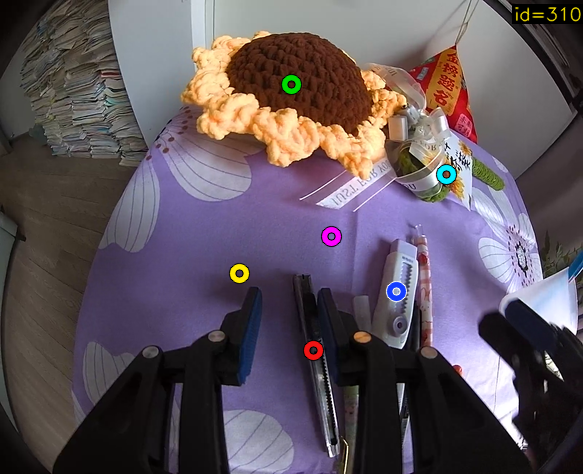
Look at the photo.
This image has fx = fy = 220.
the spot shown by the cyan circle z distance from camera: 172 millimeters
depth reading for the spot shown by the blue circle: 130 millimeters
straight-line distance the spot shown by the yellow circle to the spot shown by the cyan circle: 203 millimeters
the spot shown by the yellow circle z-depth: 134 millimeters
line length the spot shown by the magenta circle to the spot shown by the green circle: 111 millimeters
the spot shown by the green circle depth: 127 millimeters
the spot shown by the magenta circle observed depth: 154 millimeters
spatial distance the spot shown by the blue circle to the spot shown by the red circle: 64 millimeters
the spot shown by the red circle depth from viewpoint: 118 millimeters
